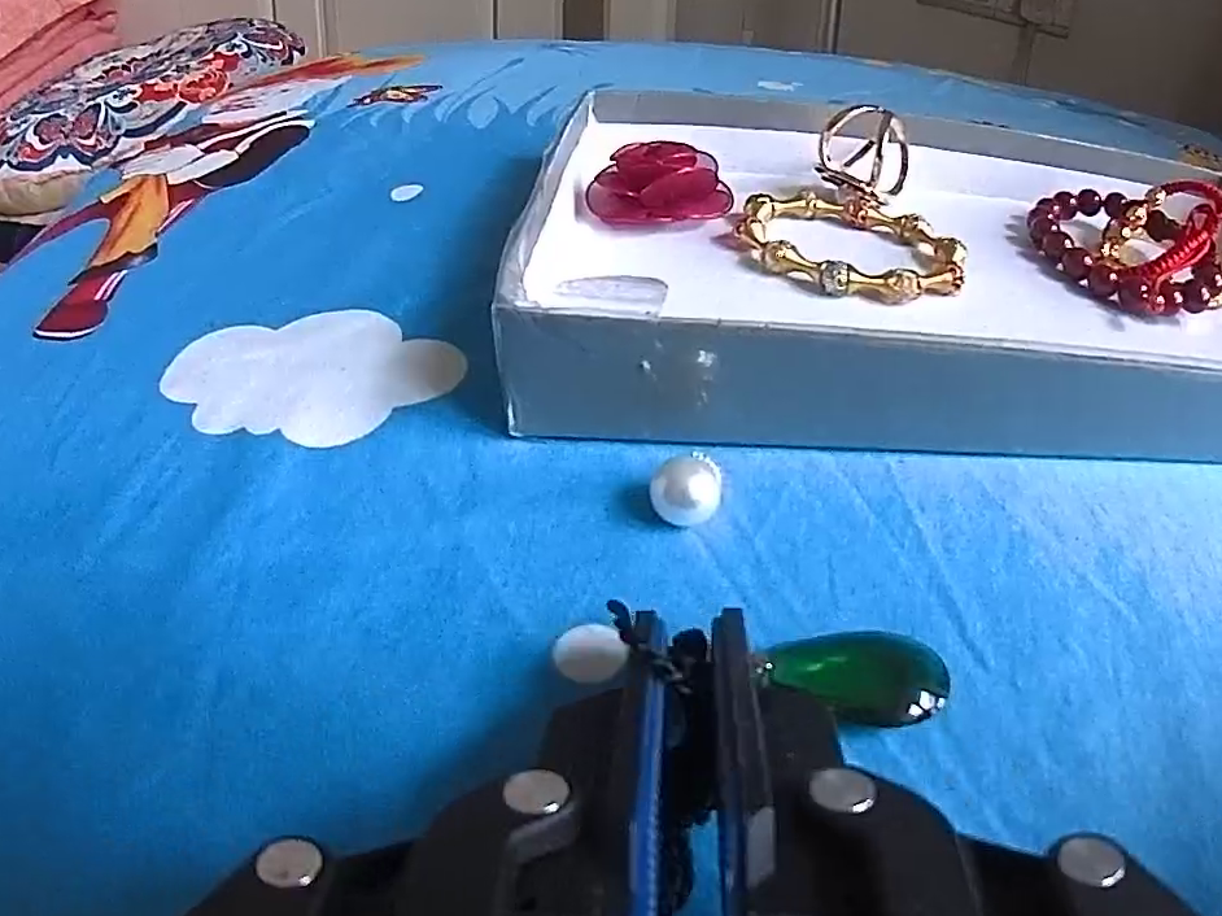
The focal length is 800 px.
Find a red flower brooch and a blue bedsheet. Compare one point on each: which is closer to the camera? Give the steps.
Red flower brooch: at (662, 186), depth ≈ 24.6 cm
Blue bedsheet: at (175, 627), depth ≈ 12.7 cm
Depths: 12.7 < 24.6
Answer: blue bedsheet
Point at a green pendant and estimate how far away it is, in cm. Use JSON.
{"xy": [859, 675], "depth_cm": 12.2}
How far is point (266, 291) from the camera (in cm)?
22.3
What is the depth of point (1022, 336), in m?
0.22
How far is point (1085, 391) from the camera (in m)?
0.17
